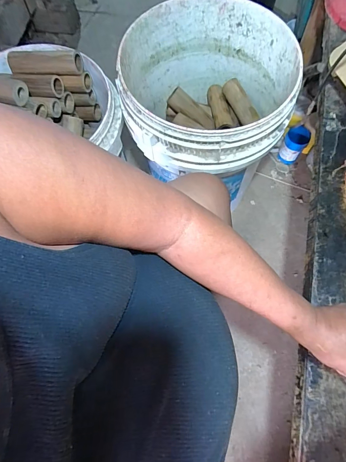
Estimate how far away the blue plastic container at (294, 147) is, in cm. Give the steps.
Opposite edges: (304, 126), (283, 163)
True size ≈ 16.6 cm
Size in pixels = √((304 - 283)² + (163 - 126)²) = 43 px
Focal length ≈ 300 px
Distance = focal length × true size / size in pixels = 300 × 16.6 / 43 = 115.8 cm
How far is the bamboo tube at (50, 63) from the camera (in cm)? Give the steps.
Opposite edges: (8, 63), (83, 61)
True size ≈ 18.9 cm
Size in pixels = √((83 - 8)² + (63 - 61)²) = 75 px
Distance = focal length × true size / size in pixels = 300 × 18.9 / 75 = 75.6 cm
